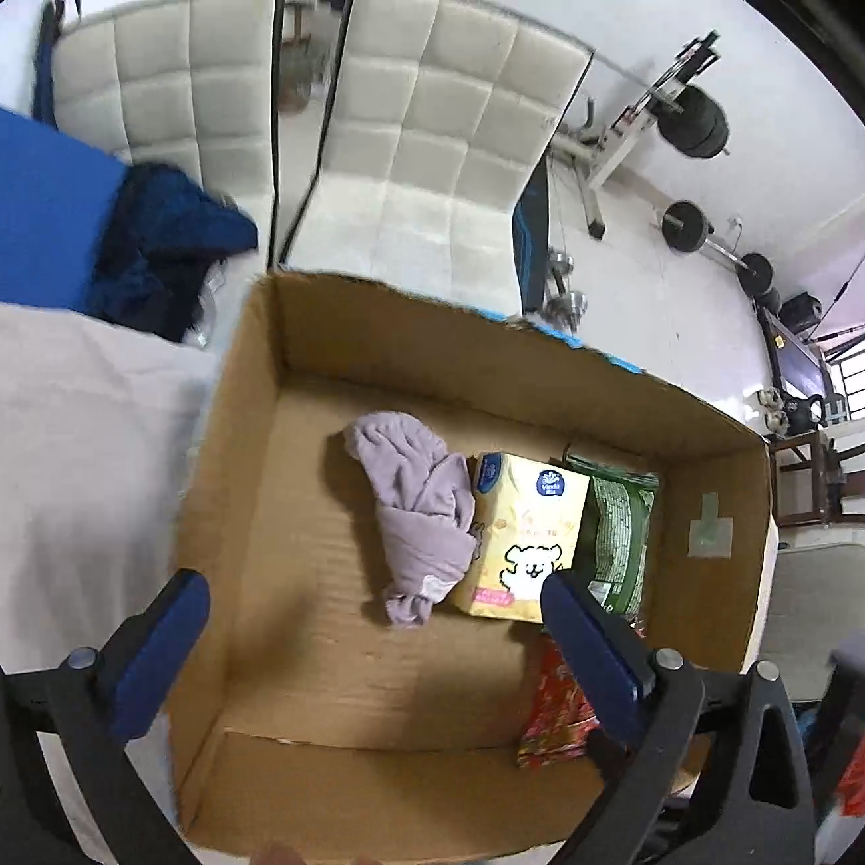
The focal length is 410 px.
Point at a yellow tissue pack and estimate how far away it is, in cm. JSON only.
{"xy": [527, 518], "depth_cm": 22.0}
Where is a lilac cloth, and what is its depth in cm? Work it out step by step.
Pixel: (420, 482)
Opposite edges: (395, 412), (441, 599)
Apparent size = sqrt((441 - 395)^2 + (599 - 412)^2) = 193 px
Actual size: about 10.6 cm
Depth = focal length * actual size / apparent size = 410 * 10.6 / 193 = 22.5 cm
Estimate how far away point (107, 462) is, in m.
0.23
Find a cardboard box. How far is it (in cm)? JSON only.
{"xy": [335, 734], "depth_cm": 22.0}
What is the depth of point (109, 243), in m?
0.48
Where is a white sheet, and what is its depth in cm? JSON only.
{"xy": [35, 545], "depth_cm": 20.5}
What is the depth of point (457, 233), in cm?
68.6
